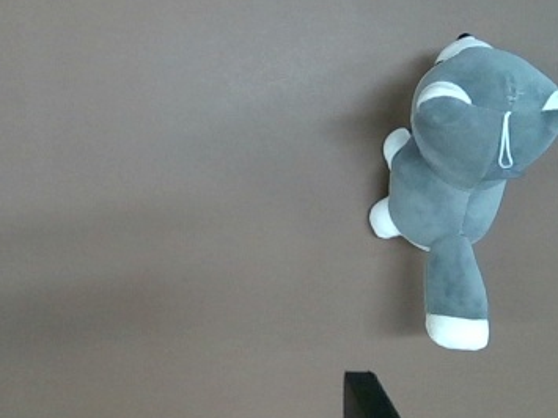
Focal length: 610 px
tool tip to the toy near column 489, row 112 along axis - 31.9 centimetres
the toy near column 489, row 112 sideways correction - 23.7 centimetres right
